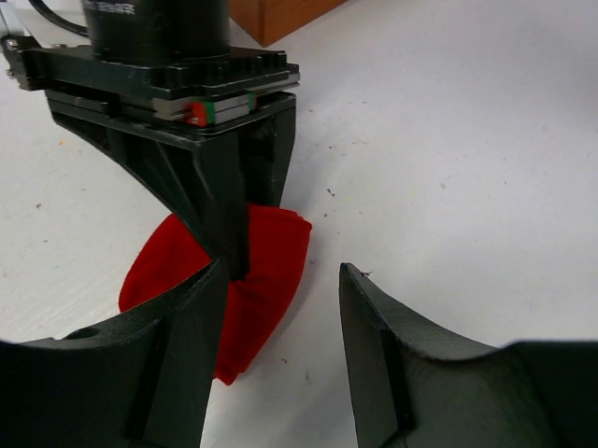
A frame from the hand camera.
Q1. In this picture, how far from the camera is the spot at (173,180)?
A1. Estimated at 6.4 inches.

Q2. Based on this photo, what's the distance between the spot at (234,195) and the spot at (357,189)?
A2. Just about 4.2 inches.

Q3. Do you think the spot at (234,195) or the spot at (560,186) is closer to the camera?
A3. The spot at (234,195) sits closer.

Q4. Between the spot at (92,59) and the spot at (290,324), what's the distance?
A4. Roughly 6.0 inches in a straight line.

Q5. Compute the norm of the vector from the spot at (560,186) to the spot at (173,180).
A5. It's about 10.0 inches.

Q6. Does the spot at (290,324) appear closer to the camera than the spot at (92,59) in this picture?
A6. nope

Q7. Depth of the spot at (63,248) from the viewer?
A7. Depth: 8.0 inches.

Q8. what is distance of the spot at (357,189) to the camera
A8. It's about 9.3 inches away.

